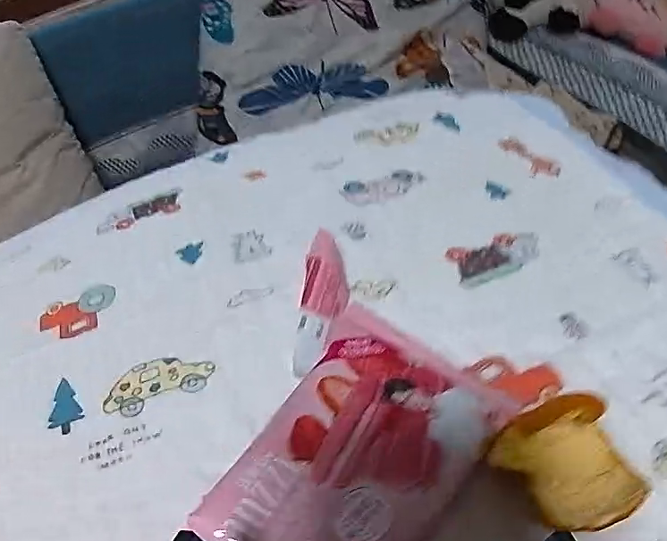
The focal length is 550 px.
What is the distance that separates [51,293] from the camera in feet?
0.94

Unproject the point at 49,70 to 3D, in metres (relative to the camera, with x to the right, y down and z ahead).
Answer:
(-0.523, -0.402, 0.889)

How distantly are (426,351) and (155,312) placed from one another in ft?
0.45

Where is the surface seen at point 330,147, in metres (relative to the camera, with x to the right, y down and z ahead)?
(-0.003, -0.086, 0.377)

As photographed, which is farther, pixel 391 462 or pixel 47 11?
pixel 47 11

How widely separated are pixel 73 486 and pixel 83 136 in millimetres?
931

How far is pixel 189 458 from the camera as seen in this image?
19.6 centimetres

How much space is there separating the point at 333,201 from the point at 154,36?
820 millimetres

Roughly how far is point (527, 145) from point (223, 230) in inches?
8.56

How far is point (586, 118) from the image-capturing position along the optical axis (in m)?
0.95

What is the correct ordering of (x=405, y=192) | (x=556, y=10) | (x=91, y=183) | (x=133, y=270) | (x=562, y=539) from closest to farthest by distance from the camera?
(x=562, y=539) < (x=133, y=270) < (x=405, y=192) < (x=91, y=183) < (x=556, y=10)

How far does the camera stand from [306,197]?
0.33 meters

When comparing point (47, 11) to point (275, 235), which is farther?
point (47, 11)

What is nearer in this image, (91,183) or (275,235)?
(275,235)

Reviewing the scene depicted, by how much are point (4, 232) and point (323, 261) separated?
0.75m

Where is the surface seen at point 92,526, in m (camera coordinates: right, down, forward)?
(-0.093, 0.090, 0.176)

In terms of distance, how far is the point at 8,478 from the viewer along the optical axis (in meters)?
0.19

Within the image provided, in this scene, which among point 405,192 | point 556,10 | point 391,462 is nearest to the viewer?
point 391,462

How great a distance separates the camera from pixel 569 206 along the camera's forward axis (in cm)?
30.8

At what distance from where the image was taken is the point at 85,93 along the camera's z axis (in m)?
0.93

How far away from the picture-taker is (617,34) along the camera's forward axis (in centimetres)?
96.5

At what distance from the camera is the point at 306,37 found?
0.95m

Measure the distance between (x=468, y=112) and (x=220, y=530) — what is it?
36.4cm
